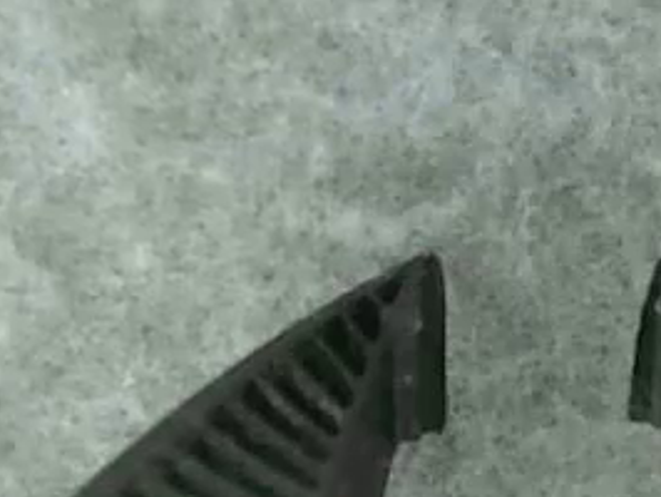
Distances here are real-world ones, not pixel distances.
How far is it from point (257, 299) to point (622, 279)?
0.04 m

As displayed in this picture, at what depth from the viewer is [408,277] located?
0.12 m

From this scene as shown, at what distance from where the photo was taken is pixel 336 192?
5.19 inches

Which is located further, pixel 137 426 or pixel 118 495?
pixel 137 426

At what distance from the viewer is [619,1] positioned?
0.13 metres

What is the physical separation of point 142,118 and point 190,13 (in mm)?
13

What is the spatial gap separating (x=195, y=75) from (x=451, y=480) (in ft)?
0.18

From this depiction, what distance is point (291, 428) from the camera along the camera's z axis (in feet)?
0.34

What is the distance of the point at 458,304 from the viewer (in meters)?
0.13

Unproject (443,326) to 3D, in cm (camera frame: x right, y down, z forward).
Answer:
(1.3, 0.9, 12.9)

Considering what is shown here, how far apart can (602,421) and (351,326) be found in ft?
0.13

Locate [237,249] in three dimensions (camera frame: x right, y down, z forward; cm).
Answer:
(-1.1, 0.0, 13.3)

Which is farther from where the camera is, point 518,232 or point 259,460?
point 518,232

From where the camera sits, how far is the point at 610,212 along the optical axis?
133 mm

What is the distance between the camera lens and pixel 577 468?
138mm

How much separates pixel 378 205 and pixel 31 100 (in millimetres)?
40

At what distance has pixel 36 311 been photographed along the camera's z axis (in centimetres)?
13.4

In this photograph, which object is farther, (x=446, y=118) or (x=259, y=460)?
(x=446, y=118)

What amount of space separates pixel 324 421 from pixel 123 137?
0.04m

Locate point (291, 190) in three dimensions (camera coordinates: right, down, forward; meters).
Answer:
(-0.004, -0.007, 0.132)

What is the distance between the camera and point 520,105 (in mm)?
131
